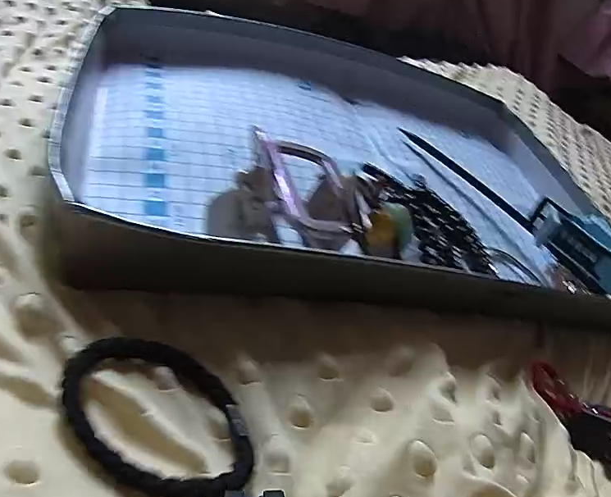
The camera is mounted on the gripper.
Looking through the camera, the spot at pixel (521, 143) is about 42.3 cm away.
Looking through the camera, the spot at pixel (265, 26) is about 35.8 cm away.
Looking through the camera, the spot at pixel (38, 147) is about 21.4 cm away.
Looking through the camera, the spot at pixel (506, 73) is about 64.3 cm away.
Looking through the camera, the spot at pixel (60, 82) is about 27.5 cm away.
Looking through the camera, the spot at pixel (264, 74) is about 35.5 cm away.
